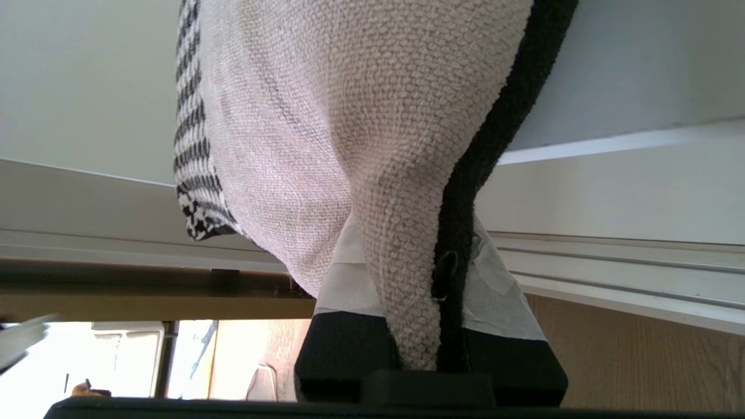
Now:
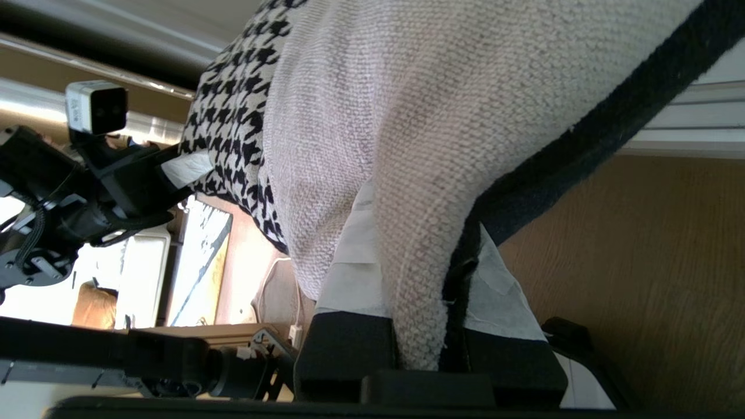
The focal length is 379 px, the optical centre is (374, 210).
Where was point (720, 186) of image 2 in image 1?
[663, 352]
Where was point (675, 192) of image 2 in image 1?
[619, 352]
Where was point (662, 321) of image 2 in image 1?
out of view
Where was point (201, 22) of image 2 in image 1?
[63, 234]
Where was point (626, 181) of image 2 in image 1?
[568, 330]
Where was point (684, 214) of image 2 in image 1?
[632, 380]
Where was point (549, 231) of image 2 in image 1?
hidden
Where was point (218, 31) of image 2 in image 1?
[85, 237]
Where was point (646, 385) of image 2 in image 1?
out of view
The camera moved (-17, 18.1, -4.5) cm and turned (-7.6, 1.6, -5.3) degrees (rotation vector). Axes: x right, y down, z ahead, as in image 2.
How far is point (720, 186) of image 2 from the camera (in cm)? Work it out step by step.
In image 1: (663, 352)
Lens distortion: small
With the camera's turn undone = (663, 352) rotated by (7.6, -1.6, 5.3) degrees = (624, 319)
Disparity in y = 319 - 186 = 133 px
Pixels from centre = 319 - 210 = 109 px
Depth = (focal length * move down - pixels from centre * move ahead) / disparity = (379 * 18.1 - 109 * (-4.5)) / 133 = (6859.9 - (-490.5)) / 133 = 7350.4 / 133 = 55.3 cm
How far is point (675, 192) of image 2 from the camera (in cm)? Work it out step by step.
In image 1: (619, 352)
Lens distortion: small
With the camera's turn undone = (619, 352) rotated by (7.6, -1.6, 5.3) degrees = (583, 315)
Disparity in y = 315 - 192 = 123 px
Pixels from centre = 315 - 210 = 105 px
Depth = (focal length * move down - pixels from centre * move ahead) / disparity = (379 * 18.1 - 105 * (-4.5)) / 123 = (6859.9 - (-472.5)) / 123 = 7332.4 / 123 = 59.6 cm
